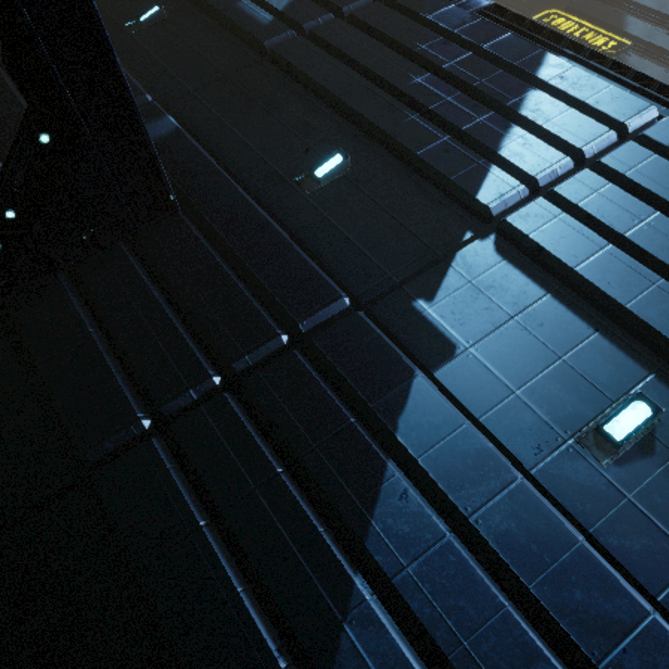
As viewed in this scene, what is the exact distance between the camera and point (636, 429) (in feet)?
16.4

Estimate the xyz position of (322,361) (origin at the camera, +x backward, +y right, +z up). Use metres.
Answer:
(-5.62, -0.15, -0.35)

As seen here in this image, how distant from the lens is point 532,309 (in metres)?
6.08

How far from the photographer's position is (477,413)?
5.28 meters

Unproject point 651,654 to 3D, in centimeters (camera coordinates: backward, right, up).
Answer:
(-368, 261, -265)

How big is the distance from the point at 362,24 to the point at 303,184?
448 cm

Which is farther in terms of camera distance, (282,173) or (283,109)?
(283,109)

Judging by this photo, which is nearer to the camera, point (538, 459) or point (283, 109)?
point (538, 459)

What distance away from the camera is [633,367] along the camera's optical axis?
552 centimetres

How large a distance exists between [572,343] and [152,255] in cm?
556

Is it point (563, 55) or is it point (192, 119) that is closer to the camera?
point (192, 119)

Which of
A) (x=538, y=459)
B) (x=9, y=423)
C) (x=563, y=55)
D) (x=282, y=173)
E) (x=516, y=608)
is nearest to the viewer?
(x=516, y=608)

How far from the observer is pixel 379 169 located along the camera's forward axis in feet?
25.7

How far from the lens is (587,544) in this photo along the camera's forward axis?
168 inches

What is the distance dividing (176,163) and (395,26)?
17.1 feet

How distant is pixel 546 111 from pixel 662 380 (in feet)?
15.8

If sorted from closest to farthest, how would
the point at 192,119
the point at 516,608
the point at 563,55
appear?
the point at 516,608 < the point at 192,119 < the point at 563,55

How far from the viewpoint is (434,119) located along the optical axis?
27.0 ft

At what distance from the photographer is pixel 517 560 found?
13.7ft

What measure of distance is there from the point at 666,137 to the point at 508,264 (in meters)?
3.35

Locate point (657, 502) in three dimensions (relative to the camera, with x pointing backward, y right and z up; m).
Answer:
(-4.61, 3.19, -1.69)

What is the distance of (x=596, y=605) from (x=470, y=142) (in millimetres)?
6555

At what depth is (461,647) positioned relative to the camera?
3.78 m
